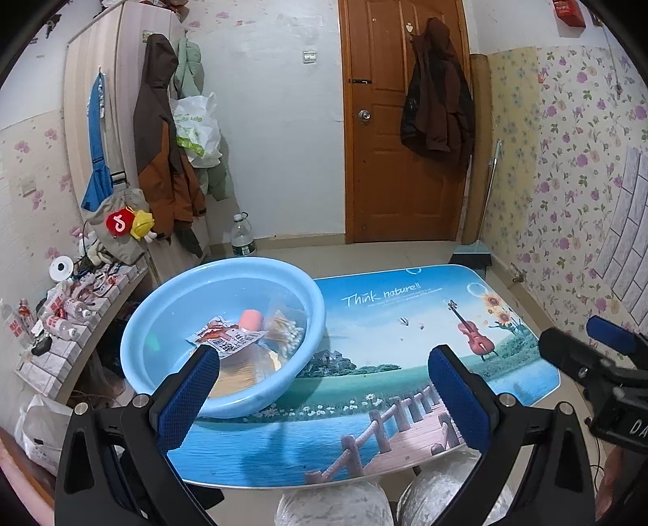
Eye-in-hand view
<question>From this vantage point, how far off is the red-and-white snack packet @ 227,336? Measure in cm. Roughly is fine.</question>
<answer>30 cm</answer>
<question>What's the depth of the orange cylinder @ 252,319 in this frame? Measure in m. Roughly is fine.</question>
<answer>0.35 m</answer>
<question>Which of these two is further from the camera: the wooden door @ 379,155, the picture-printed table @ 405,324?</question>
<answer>the wooden door</answer>
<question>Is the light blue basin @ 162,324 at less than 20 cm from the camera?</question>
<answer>nope</answer>
